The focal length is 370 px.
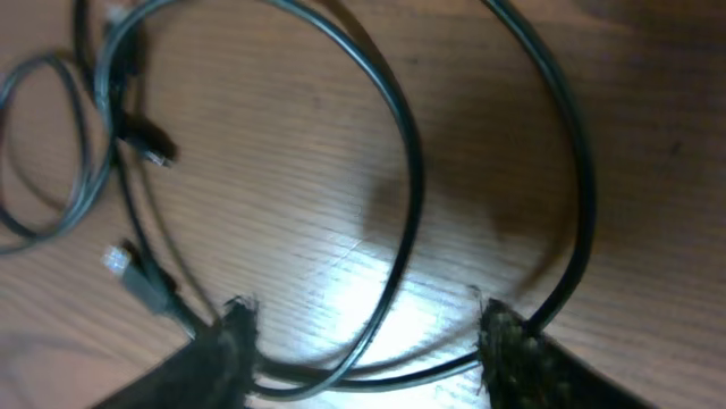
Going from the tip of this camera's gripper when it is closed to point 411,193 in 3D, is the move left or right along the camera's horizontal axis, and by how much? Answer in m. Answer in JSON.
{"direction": "right", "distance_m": 0.019}

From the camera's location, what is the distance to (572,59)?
11.3 centimetres

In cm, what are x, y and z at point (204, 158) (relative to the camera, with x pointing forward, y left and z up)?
(15.9, 6.7, 1.9)

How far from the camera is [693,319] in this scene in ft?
0.36

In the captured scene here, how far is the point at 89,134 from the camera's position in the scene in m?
0.18

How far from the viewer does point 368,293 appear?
0.469ft

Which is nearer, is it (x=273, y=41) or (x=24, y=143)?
(x=273, y=41)

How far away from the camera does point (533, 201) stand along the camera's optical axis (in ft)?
0.40

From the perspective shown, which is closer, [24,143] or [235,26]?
[235,26]

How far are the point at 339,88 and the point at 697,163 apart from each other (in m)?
0.11

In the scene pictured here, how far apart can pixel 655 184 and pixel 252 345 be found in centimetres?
12.7

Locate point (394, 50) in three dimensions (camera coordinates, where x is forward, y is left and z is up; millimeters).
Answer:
(129, -12, 54)

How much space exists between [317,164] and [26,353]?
0.22 meters

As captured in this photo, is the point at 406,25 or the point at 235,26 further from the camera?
the point at 235,26

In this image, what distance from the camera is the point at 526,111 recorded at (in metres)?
0.12

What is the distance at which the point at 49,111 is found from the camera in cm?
18.5

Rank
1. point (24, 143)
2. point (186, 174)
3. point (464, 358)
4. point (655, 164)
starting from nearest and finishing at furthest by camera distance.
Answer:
point (655, 164) < point (464, 358) < point (186, 174) < point (24, 143)

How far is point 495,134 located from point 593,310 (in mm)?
66

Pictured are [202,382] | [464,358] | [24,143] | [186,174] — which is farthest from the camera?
[24,143]

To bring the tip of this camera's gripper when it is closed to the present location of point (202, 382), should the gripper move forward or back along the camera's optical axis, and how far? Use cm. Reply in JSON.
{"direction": "back", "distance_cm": 2.4}

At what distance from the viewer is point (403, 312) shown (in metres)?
0.14

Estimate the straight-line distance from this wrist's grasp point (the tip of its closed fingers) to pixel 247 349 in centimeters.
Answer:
2.9

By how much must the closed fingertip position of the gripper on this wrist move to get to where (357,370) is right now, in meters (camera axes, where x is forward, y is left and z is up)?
(0.054, 0.001, -0.033)

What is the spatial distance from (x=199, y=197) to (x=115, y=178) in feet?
0.16

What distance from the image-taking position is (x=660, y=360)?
0.12m

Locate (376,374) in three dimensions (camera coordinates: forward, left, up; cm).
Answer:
(14.6, -0.7, -6.8)

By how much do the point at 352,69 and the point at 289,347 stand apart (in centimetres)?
11.6
